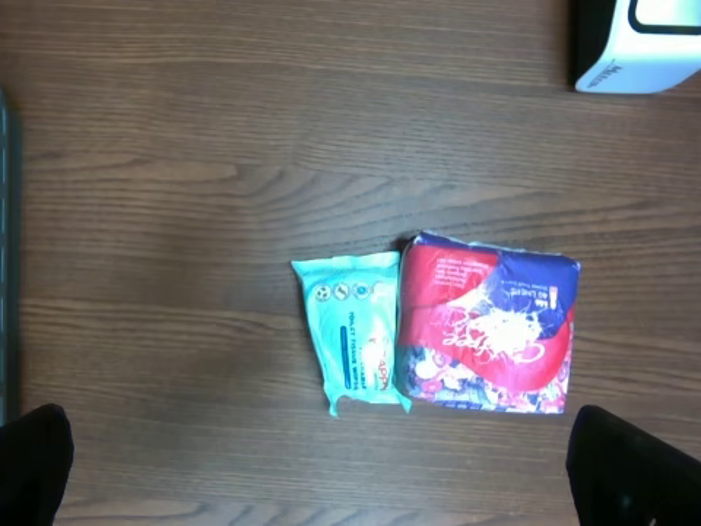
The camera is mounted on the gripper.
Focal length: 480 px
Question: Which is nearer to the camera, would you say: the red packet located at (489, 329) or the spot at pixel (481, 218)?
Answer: the red packet located at (489, 329)

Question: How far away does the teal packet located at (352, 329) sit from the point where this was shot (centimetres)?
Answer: 37.0 cm

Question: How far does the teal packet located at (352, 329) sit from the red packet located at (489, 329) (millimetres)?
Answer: 101 mm

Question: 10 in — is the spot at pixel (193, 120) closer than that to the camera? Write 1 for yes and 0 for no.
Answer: 0

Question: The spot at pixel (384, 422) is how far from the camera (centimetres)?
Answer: 40.6 cm

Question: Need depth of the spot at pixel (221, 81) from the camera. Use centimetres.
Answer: 39.5 cm

